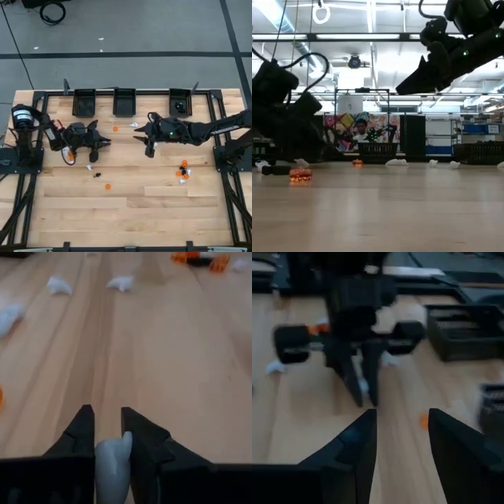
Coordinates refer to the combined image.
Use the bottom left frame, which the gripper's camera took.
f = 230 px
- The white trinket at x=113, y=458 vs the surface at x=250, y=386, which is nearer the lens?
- The white trinket at x=113, y=458 is nearer the lens.
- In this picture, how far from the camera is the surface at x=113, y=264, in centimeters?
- About 35 cm.
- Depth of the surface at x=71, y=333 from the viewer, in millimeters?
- 202 mm or so.
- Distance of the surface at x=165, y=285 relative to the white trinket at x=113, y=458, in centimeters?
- Roughly 27 cm in a straight line.
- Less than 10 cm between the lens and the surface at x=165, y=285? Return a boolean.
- False
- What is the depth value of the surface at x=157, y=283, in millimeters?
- 303 mm or so.
